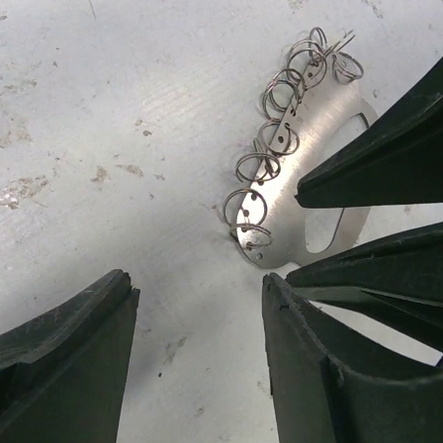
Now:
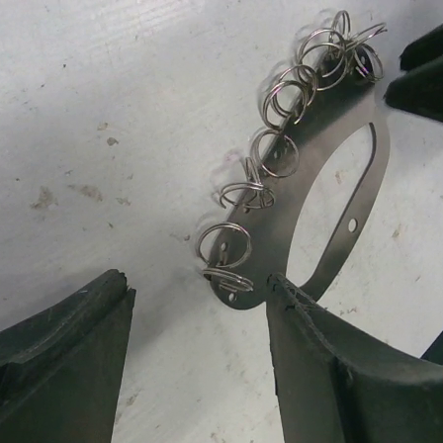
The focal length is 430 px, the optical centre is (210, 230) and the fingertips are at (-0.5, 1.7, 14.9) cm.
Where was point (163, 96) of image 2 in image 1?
[182, 100]
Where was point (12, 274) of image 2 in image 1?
[80, 230]
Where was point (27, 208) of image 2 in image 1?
[88, 181]
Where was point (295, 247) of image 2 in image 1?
[310, 217]
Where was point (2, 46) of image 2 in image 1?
[66, 72]
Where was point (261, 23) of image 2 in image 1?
[252, 44]
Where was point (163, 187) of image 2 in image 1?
[189, 166]
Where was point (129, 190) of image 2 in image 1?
[162, 168]
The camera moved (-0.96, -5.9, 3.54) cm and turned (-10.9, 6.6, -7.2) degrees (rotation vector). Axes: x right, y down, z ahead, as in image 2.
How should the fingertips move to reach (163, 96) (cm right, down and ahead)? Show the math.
Same point in image 1: (182, 100)
Lens distortion: small
Corrected for the turn = (182, 100) rotated by (10.9, -6.6, 7.2) degrees = (151, -4)
Parallax in y = -4 - 96 = -100 px
Pixels from centre = -4 - 230 = -234 px
Depth = (focal length × move down - pixels from centre × move ahead) / parallax = (430 × (-5.9) - (-234) × 3.54) / (-100) = (-2537 - (-828.36)) / (-100) = -1708.64 / (-100) = 17.1 cm
Right of the camera = (x - centre x) × depth / focal length = (163 - 210) × 17.1 / 430 = -1.9 cm
Down from the camera = (y - centre y) × depth / focal length = (96 - 230) × 17.1 / 430 = -5.3 cm
From the fingertips = (right, down, depth) - fingertips = (-1.9, -5.3, 17.1) - (-0.5, 1.7, 14.9) = (-1.4, -7.0, 2.2) cm
Would closing now pinch that exact spot? no
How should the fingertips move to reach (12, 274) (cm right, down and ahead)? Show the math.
Same point in image 1: (80, 230)
Lens distortion: small
Corrected for the turn = (80, 230) rotated by (10.9, -6.6, 7.2) degrees = (27, 125)
Parallax in y = 125 - 274 = -149 px
Pixels from centre = 125 - 230 = -105 px
Depth = (focal length × move down - pixels from centre × move ahead) / parallax = (430 × (-5.9) - (-105) × 3.54) / (-149) = (-2537 - (-371.7)) / (-149) = -2165.3 / (-149) = 14.5 cm
Right of the camera = (x - centre x) × depth / focal length = (12 - 210) × 14.5 / 430 = -6.7 cm
Down from the camera = (y - centre y) × depth / focal length = (274 - 230) × 14.5 / 430 = 1.5 cm
From the fingertips = (right, down, depth) - fingertips = (-6.7, 1.5, 14.5) - (-0.5, 1.7, 14.9) = (-6.2, -0.2, -0.4) cm
Would closing now pinch that exact spot? no
